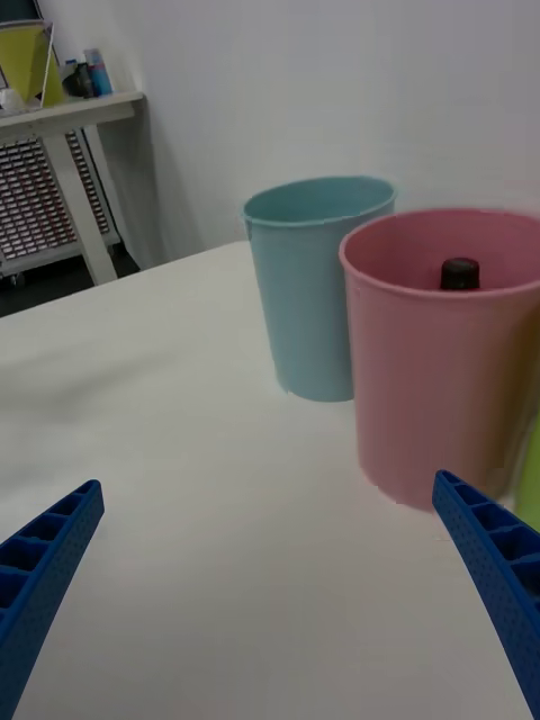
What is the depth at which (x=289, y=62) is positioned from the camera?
0.69 m

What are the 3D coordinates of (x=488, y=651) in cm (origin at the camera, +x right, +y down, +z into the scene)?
(15.6, 20.1, 30.5)

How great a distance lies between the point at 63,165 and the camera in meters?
1.48

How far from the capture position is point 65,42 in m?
2.18

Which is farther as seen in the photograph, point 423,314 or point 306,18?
point 306,18

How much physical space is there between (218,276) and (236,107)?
1.142ft

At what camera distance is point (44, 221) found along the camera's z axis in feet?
10.53

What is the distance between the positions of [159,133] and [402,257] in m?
1.32

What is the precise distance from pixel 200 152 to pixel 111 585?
109.3 centimetres

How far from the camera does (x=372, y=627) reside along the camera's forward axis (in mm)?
329

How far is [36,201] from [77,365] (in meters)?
2.99

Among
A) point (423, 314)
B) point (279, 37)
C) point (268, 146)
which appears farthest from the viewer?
point (268, 146)

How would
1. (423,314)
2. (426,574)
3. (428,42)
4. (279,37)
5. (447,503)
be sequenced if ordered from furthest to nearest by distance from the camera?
(279,37)
(428,42)
(426,574)
(423,314)
(447,503)

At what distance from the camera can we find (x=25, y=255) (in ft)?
10.81

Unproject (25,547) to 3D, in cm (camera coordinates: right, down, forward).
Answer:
(-5.9, 4.5, 10.7)

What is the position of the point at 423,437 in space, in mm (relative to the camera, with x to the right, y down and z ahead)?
(127, 59, 354)

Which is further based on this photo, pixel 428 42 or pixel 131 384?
pixel 131 384

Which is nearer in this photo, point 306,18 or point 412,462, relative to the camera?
point 412,462

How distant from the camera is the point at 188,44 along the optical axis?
0.99 m

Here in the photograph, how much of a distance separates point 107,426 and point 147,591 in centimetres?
24.1

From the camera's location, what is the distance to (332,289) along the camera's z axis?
44.5cm

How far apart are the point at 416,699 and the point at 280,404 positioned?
32.2cm

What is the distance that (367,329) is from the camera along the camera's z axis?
1.102ft
